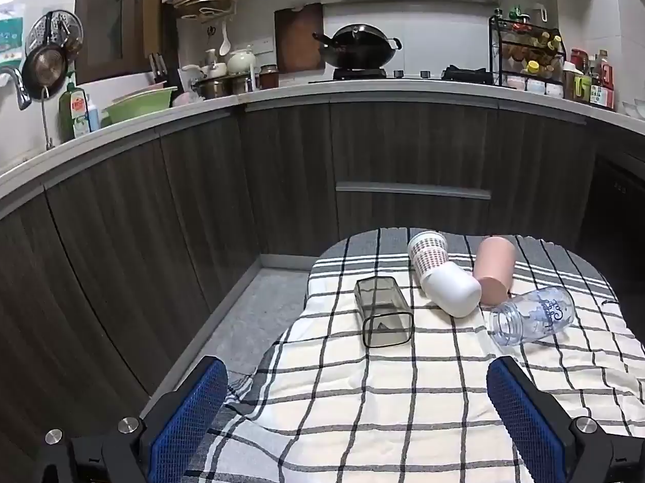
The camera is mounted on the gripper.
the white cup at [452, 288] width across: 8.8 cm
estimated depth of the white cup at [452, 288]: 43.9 cm
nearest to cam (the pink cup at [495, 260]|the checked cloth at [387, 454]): The checked cloth
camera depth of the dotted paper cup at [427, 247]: 51.8 cm
